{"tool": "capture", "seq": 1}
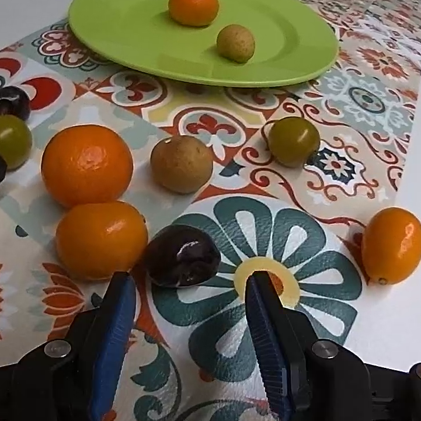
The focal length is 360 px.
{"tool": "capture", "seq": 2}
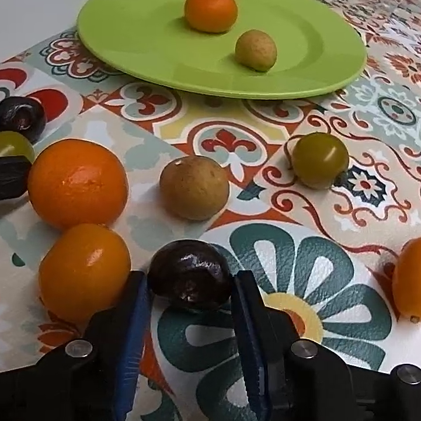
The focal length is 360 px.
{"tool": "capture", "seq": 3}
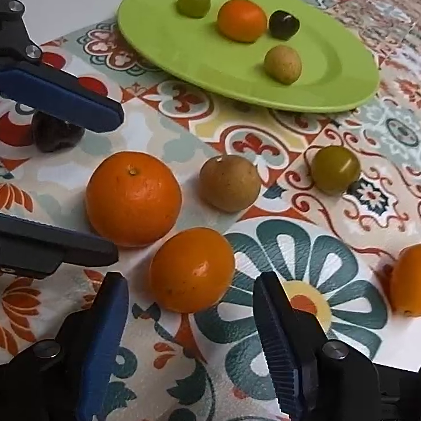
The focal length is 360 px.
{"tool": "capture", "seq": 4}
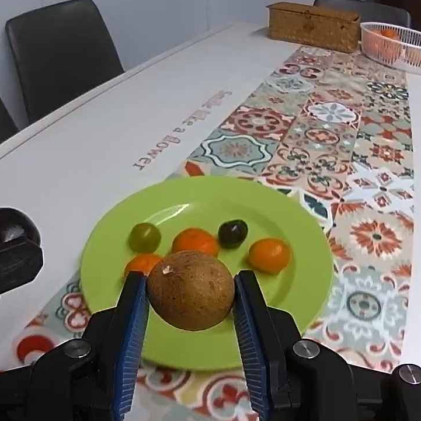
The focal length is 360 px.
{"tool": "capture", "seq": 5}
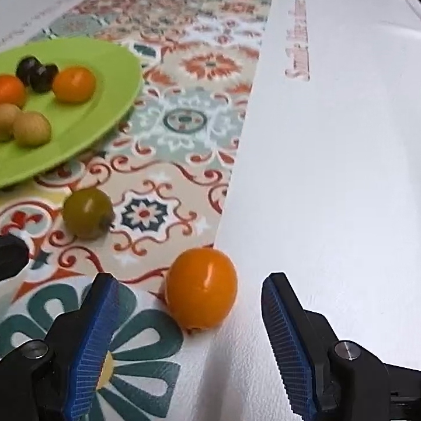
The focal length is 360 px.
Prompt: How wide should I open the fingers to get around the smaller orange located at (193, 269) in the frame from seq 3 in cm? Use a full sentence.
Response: The smaller orange located at (193, 269) in the frame from seq 3 has a width of 3.0 cm.

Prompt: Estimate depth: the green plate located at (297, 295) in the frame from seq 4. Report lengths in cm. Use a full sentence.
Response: The image puts the green plate located at (297, 295) in the frame from seq 4 at a depth of 27.2 cm.

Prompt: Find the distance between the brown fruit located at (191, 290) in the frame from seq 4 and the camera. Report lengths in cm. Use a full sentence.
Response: In camera coordinates, the brown fruit located at (191, 290) in the frame from seq 4 has a depth of 10.3 cm.

